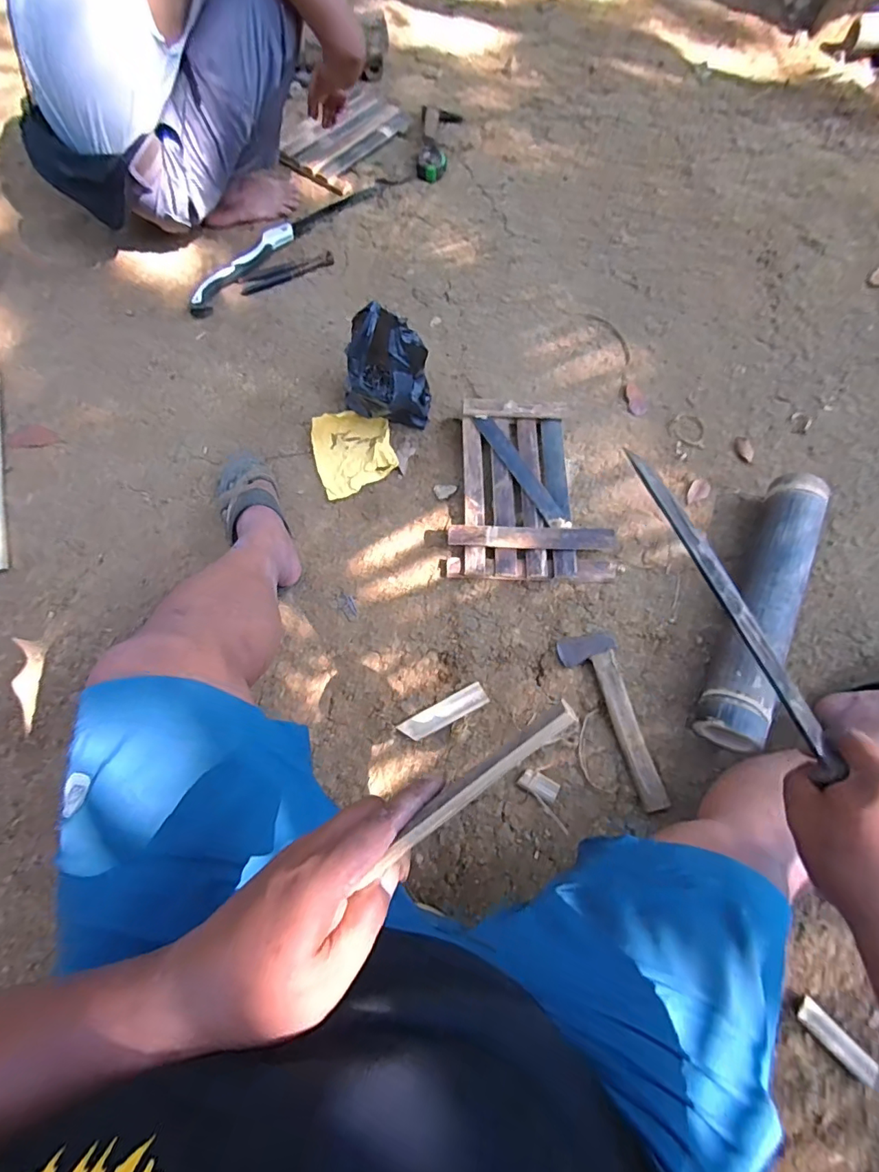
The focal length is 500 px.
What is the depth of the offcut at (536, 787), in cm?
74.7
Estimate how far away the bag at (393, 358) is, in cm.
90.4
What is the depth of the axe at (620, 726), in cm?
77.4
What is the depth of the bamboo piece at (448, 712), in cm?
78.5
